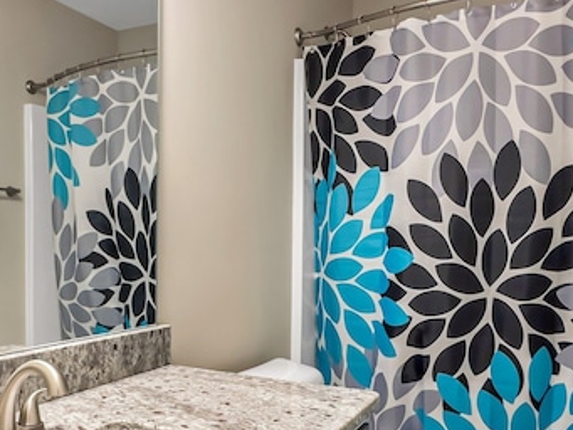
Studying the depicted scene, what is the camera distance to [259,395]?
1142 mm

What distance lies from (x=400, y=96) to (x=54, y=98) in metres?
1.32

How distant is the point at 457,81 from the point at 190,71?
3.10 ft

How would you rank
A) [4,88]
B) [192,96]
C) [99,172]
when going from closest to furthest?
1. [4,88]
2. [99,172]
3. [192,96]

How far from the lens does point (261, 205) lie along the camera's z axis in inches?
80.4

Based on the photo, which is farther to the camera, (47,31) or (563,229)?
(563,229)

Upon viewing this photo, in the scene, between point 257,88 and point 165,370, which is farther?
point 257,88

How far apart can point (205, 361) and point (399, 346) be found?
30.5 inches

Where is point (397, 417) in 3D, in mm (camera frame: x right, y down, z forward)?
(403, 747, 2105)

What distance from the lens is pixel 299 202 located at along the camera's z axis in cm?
232

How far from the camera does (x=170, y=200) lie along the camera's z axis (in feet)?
5.07

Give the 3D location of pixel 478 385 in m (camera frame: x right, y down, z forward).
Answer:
(0.65, 0.59, 2.00)

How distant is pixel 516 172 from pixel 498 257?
285 millimetres

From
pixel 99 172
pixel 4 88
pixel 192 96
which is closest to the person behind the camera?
pixel 4 88

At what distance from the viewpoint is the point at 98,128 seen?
4.37 feet

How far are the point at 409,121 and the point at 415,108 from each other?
50 mm

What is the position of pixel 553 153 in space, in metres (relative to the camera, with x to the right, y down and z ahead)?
(0.84, -0.19, 1.95)

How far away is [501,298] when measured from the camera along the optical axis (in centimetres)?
197

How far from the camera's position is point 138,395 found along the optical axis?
1139 millimetres

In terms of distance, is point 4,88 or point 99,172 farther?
point 99,172

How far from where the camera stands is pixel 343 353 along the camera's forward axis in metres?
2.19

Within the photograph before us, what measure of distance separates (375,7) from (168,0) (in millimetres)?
1707

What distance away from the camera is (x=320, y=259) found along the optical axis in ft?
7.46
